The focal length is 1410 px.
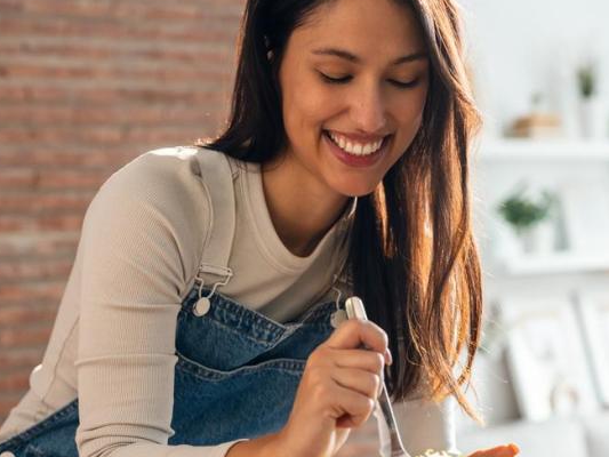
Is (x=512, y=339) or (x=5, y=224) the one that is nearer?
(x=5, y=224)

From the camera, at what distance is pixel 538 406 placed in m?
5.86

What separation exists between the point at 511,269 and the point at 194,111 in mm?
1541

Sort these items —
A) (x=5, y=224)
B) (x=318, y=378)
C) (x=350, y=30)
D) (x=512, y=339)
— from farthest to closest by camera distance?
(x=512, y=339) > (x=5, y=224) > (x=350, y=30) > (x=318, y=378)

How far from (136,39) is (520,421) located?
226cm

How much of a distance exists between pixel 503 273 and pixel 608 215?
2.64 ft

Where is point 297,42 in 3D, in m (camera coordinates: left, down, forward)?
(0.01, -0.22, 1.66)

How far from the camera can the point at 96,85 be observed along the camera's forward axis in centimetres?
481

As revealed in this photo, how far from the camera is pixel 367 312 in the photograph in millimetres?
1773

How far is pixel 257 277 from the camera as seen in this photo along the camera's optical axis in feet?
5.52

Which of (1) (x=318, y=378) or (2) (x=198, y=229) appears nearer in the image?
(1) (x=318, y=378)

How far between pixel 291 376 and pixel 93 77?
3.23m

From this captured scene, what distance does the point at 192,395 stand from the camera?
1682mm

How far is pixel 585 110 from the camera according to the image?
20.7ft

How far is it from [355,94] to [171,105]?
3418mm

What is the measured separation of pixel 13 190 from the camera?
181 inches

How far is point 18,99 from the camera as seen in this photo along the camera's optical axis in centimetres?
464

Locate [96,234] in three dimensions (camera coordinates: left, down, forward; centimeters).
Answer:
(23, 1, 154)

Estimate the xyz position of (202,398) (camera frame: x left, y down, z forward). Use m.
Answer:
(0.12, 0.20, 1.69)

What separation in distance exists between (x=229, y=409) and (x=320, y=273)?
206 mm

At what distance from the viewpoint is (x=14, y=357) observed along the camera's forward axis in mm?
4552

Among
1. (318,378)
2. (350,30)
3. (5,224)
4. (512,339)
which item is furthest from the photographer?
(512,339)

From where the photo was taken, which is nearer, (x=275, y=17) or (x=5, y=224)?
(x=275, y=17)
